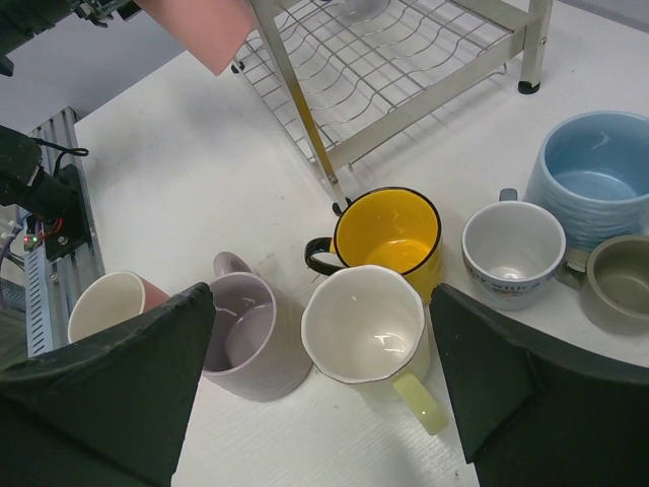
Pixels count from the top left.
Q1. Does the grey-blue cup at (589, 178) appear on the right-hand side relative to the gripper?
A1. yes

Q2. Straight-line distance, gripper fingertips to the grey-green cup at (609, 276) in inches? Leave out the unit.
A2. 11.4

Q3. How far forward must the end effector still travel before its fingertips draw level with the pink mug at (120, 294) in inches? Leave out the unit.
A3. 5.0

Q4. Which way is the pink mug at (120, 294), left or right of the gripper jaws?
A4. left

